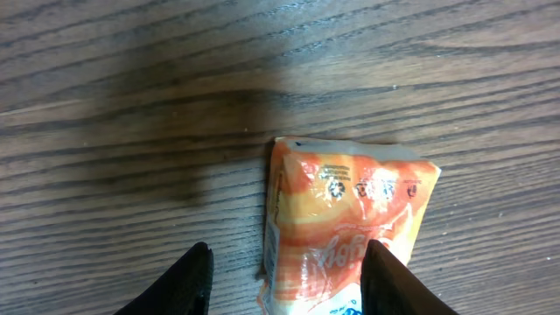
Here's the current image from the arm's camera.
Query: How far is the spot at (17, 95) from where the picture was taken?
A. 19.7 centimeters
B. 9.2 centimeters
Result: B
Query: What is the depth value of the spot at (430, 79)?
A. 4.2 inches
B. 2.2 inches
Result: A
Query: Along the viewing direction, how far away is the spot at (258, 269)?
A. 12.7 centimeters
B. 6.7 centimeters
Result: A
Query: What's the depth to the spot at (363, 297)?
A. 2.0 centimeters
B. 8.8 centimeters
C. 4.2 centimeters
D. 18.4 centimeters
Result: B
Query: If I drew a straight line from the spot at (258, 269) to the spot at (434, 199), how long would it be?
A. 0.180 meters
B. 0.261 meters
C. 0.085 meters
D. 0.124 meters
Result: C
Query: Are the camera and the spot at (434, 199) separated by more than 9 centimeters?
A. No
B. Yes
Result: B
